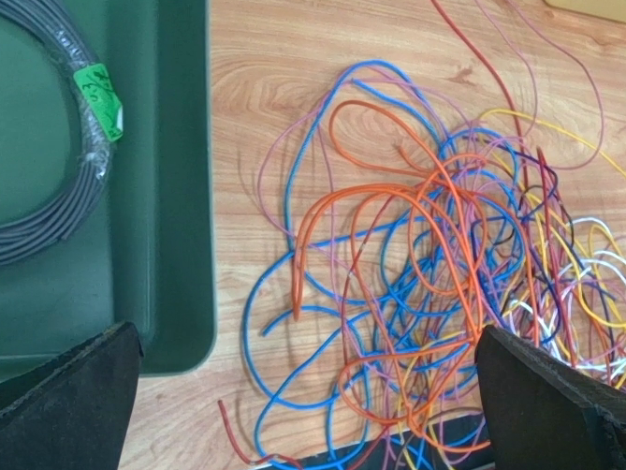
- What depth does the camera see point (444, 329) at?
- 34.5 cm
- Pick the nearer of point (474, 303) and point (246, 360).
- point (246, 360)
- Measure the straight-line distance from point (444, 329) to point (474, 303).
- 2.4 cm
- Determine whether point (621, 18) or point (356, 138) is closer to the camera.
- point (356, 138)
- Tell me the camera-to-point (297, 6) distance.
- 32.1 cm
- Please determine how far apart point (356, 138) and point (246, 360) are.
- 13.3 cm
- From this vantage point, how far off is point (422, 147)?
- 34.9 cm
